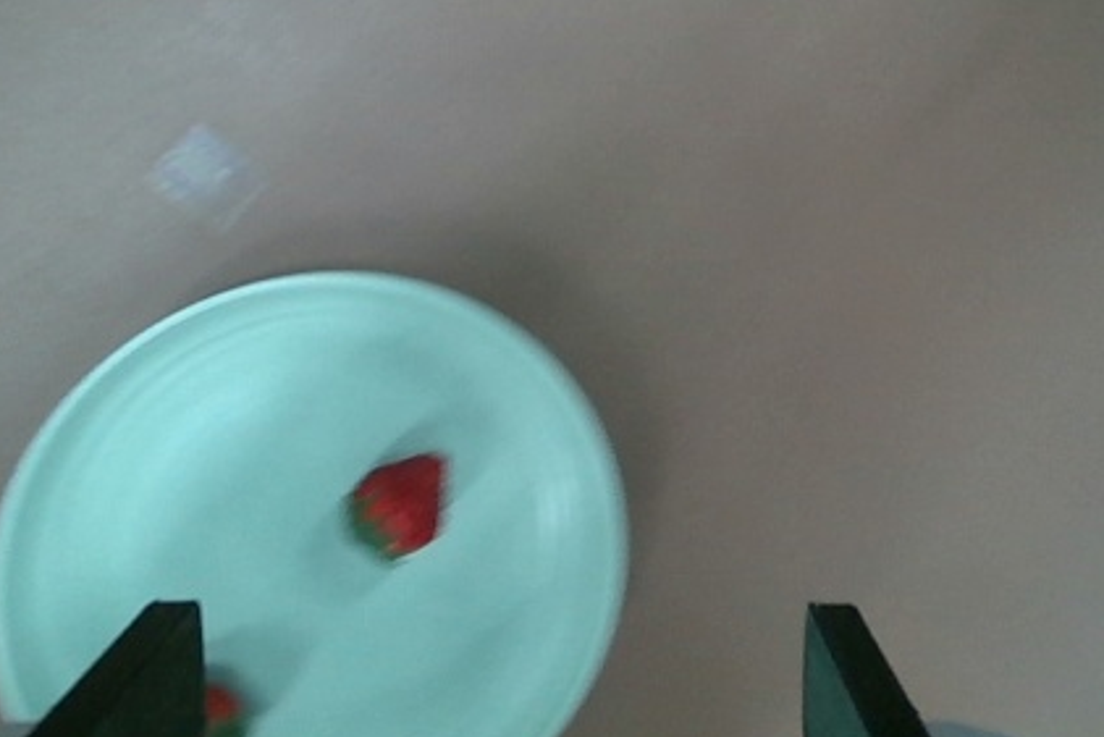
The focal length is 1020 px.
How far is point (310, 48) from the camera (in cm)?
34.1
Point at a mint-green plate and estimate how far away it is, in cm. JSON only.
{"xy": [415, 680], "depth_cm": 35.4}
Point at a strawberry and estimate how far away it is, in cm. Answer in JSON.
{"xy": [397, 497], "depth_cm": 33.4}
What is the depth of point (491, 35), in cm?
35.8
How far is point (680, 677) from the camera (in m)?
0.39
